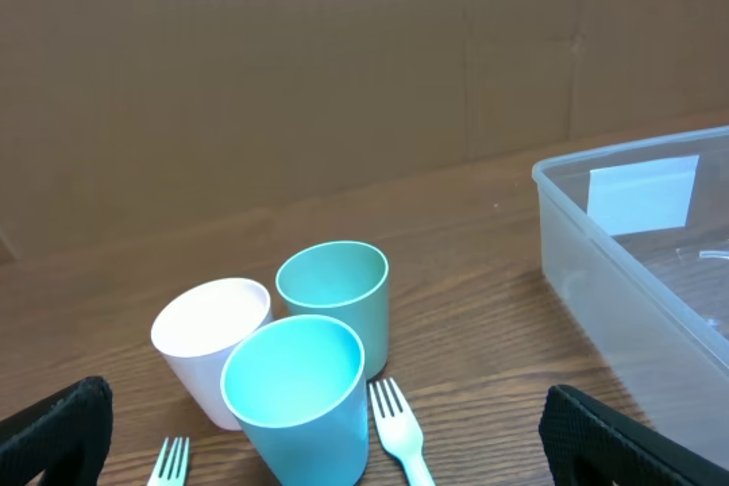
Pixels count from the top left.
Operator: What side-to-side motion aligns the claw with the cup at pixel 208,319? Roughly is fine.
Robot: Left: 84 mm.
Operator: Please report the distance between the lens and the cup at pixel 208,319. Roughly is fine.
Robot: About 303 mm.
